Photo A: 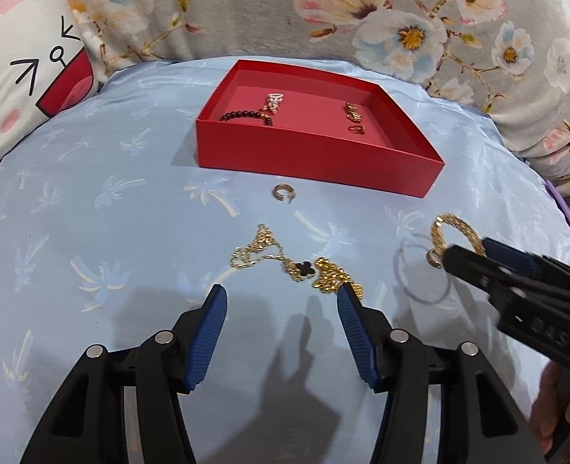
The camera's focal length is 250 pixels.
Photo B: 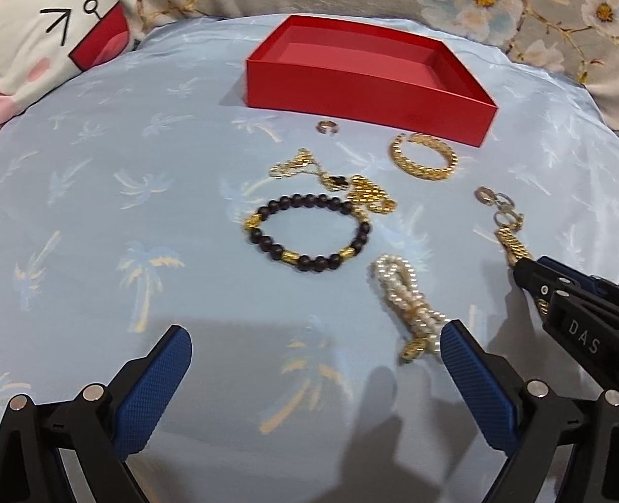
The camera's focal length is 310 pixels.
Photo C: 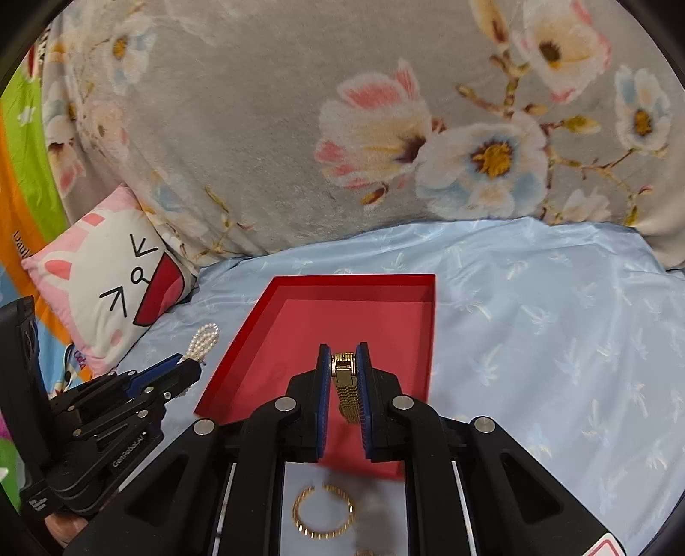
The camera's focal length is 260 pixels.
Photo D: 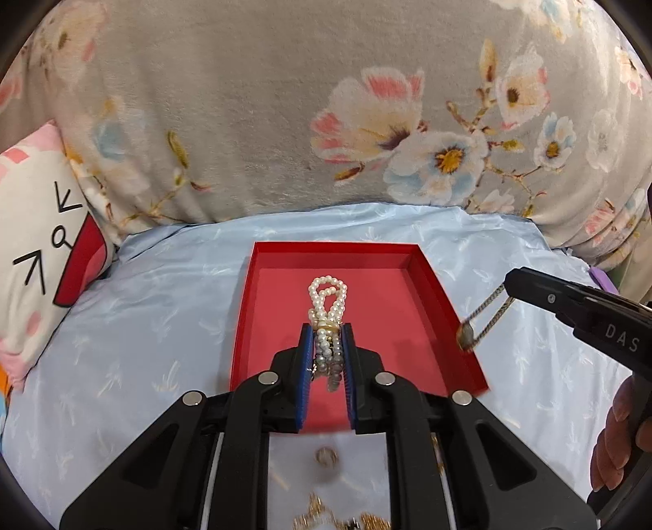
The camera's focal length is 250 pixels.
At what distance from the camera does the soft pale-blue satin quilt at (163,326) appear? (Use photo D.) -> 0.268 m
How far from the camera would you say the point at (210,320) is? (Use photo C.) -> 0.433 m
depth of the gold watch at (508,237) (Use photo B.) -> 0.192 m
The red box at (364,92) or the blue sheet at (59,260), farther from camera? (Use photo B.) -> The red box
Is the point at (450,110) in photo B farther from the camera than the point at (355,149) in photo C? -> No
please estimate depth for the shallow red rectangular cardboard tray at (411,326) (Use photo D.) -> 0.306 m
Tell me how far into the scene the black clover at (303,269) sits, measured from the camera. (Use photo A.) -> 0.165 m
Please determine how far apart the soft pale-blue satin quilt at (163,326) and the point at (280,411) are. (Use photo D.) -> 0.288 m
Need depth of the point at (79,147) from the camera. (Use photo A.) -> 0.216 m
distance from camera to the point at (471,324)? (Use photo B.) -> 0.153 m
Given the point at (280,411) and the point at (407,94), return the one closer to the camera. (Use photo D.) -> The point at (280,411)
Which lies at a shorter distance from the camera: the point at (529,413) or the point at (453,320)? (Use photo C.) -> The point at (529,413)
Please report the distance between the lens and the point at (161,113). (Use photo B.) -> 0.261 m
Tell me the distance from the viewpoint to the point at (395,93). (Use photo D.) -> 0.307 m
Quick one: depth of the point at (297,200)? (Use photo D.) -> 0.452 m
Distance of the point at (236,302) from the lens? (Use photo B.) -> 0.151 m
